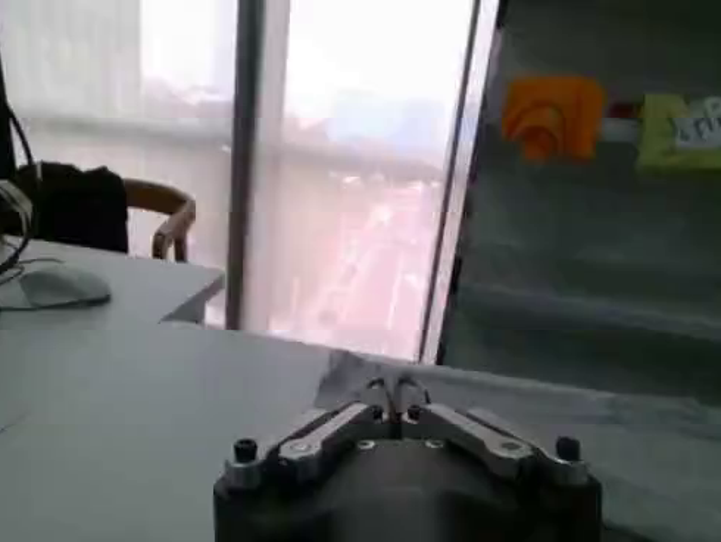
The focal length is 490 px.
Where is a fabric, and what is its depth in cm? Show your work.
Pixel: (695, 130)
Endpoints: (693, 169), (695, 98)
Apparent size = sqrt((695 - 693)**2 + (169 - 98)**2) = 71 px
Actual size ~ 13.1 cm
Depth = focal length * actual size / apparent size = 490 * 13.1 / 71 = 90.4 cm
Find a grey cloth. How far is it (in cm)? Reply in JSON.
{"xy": [711, 473], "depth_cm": 38.9}
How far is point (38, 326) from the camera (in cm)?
49.5
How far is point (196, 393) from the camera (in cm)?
41.3
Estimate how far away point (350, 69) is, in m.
1.504
